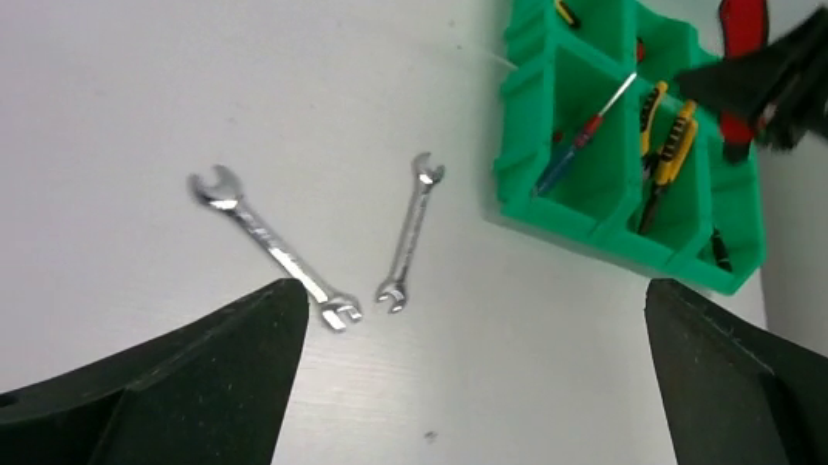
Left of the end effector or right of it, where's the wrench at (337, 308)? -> left
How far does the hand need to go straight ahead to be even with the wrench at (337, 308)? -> approximately 6.2 in
